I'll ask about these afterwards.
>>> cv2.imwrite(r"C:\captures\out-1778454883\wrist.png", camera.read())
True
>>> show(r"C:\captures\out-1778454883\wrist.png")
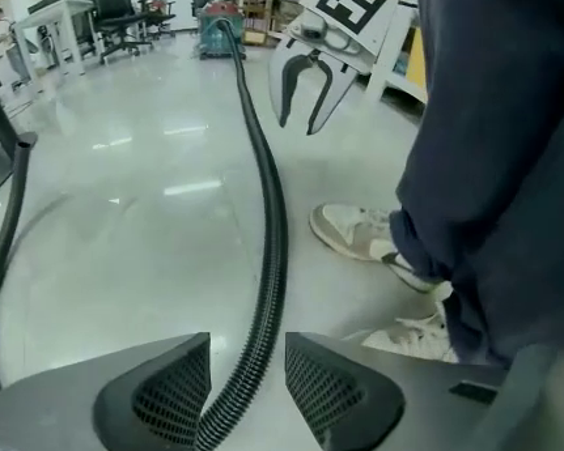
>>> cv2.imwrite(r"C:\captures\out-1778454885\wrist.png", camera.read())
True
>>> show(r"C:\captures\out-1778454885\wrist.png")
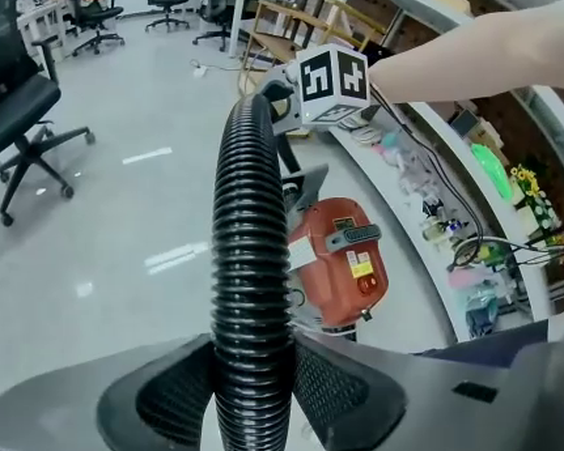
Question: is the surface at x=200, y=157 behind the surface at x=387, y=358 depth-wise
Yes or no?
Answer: Yes

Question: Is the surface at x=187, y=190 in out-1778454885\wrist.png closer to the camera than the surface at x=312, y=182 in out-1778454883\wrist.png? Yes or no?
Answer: No

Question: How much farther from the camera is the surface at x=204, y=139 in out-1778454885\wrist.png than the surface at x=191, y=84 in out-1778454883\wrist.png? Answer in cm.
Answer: 24.0 centimetres

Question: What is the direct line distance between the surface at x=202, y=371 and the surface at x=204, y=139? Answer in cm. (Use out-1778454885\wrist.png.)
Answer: 115.8 centimetres

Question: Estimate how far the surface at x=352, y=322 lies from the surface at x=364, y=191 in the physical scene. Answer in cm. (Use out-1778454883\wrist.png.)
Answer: 30.7 centimetres

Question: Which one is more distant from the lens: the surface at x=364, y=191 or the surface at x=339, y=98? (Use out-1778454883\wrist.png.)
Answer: The surface at x=364, y=191

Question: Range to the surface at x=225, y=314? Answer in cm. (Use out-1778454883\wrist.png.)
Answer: 23.8 centimetres

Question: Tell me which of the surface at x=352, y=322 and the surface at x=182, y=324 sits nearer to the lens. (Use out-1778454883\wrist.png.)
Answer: The surface at x=182, y=324

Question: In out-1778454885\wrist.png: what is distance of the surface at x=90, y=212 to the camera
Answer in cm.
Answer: 62.3 centimetres

